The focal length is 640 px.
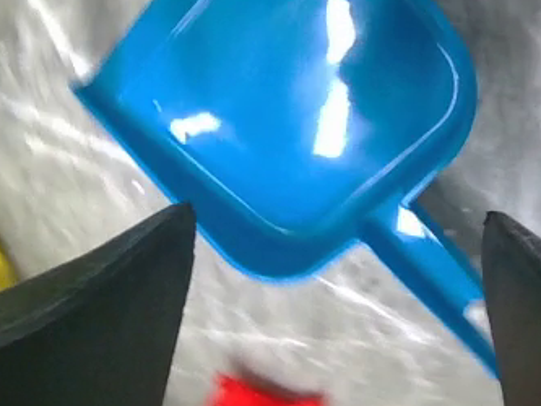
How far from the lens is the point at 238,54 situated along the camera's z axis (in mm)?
227

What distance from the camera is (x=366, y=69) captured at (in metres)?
0.213

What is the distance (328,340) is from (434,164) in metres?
0.101

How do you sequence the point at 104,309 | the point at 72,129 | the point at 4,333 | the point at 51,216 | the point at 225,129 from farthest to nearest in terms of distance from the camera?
the point at 51,216
the point at 72,129
the point at 225,129
the point at 104,309
the point at 4,333

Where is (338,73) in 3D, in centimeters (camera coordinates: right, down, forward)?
(2.4, -4.5, 21.7)

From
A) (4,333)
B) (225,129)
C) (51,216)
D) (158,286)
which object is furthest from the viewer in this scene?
(51,216)

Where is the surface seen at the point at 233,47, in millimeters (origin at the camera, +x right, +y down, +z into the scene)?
(-13, -55, 227)

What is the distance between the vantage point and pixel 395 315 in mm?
249

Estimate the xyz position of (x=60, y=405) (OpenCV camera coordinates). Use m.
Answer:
(-0.027, 0.027, 0.091)

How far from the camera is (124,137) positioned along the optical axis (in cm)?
24.7

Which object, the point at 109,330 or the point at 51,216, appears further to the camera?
the point at 51,216

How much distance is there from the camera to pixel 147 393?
12.4 centimetres

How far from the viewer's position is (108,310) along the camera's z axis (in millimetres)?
105

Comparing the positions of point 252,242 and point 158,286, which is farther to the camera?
point 252,242

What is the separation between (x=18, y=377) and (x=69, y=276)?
0.031 m

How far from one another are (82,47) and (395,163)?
12.8 centimetres

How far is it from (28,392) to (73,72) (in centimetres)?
19.6

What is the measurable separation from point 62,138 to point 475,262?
0.564ft

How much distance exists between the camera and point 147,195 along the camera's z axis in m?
0.268

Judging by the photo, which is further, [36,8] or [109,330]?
[36,8]

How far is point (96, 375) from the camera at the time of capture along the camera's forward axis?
102 mm

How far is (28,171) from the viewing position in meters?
0.285

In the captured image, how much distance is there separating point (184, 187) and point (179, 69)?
0.044 m
